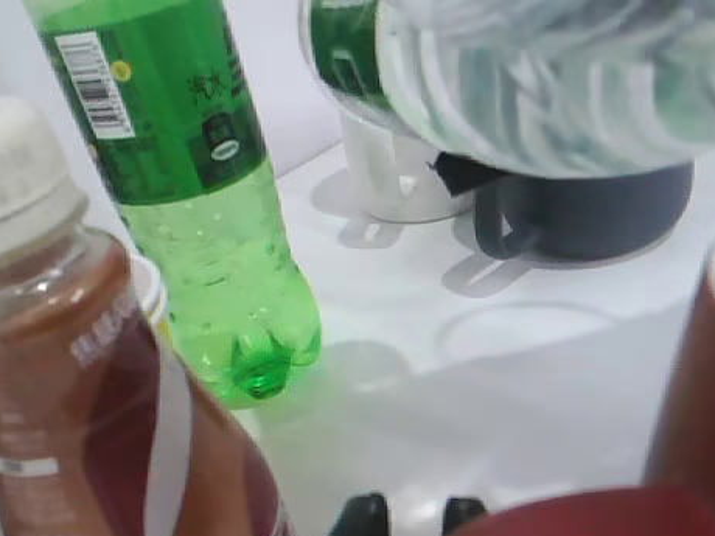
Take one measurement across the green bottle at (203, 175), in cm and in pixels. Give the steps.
Real size ≈ 5.5 cm
Edge pixels: (122, 209), (265, 150)
Apparent size = √((265 - 122)² + (209 - 150)²) = 155 px
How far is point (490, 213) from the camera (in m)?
0.34
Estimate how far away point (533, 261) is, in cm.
36.8
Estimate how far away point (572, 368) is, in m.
0.30
